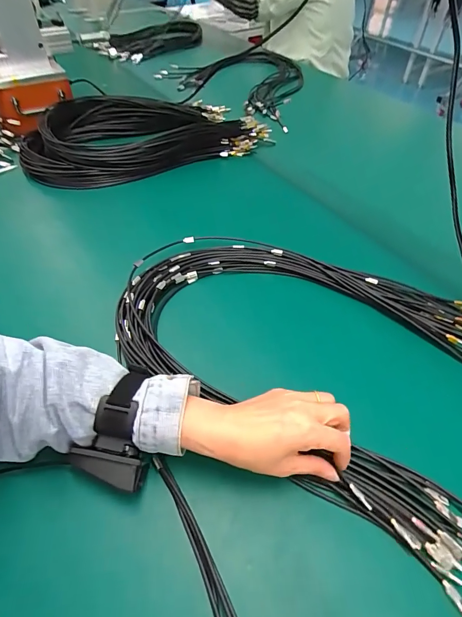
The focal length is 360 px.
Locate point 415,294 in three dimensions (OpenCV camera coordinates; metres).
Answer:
(0.257, -0.019, 0.501)

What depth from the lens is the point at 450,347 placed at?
450mm

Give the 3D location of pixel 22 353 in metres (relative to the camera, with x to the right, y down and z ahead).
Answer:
(-0.188, 0.040, 0.324)

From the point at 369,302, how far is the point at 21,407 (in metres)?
0.432

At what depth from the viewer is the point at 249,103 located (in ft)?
3.339

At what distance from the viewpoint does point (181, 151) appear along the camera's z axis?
2.545ft

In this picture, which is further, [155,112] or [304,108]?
[304,108]

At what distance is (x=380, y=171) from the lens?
1.215 meters

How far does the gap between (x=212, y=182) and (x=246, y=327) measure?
382 mm

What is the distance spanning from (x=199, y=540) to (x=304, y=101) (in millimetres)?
1156

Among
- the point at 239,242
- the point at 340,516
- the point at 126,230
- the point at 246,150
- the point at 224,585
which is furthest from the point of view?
the point at 246,150

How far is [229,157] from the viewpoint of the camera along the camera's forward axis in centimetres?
81.3

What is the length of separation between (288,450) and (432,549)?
15.2cm

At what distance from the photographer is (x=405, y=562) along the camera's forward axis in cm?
30.3

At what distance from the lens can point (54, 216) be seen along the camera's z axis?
728mm

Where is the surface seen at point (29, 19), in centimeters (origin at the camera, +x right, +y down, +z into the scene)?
(-44.5, -63.7, 79.3)

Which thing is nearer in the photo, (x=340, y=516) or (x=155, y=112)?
(x=340, y=516)

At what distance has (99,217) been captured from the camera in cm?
73.3

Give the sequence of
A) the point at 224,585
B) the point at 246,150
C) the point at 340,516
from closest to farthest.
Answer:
the point at 224,585 < the point at 340,516 < the point at 246,150

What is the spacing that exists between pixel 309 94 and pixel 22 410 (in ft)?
3.972

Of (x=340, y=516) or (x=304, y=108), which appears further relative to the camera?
(x=304, y=108)

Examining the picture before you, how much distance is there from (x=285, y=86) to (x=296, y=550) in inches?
48.97

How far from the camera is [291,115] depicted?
987mm
